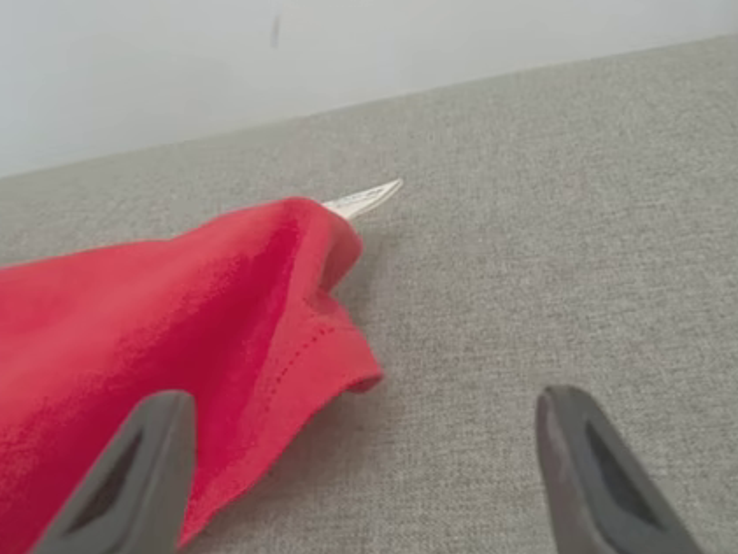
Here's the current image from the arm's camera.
Can you tell how far the spot at pixel [624, 71] is from the camera? Measure in centimetres. Digits only.
35.7
Give me the range from the camera to the spot at pixel [139, 281]. Measure in centimetres. Digits only.
20.8
Distance of the spot at pixel [316, 379] relative to the spot at pixel [528, 290]? Measure in centimetres. Digits only.
7.5
How far back from the lens is the spot at pixel [4, 333]? Measure in centimetres. Digits only.
21.6
Tell me the distance between the spot at pixel [244, 155] and the spot at pixel [630, 393]. Measure in centimetres. Digits only.
22.2
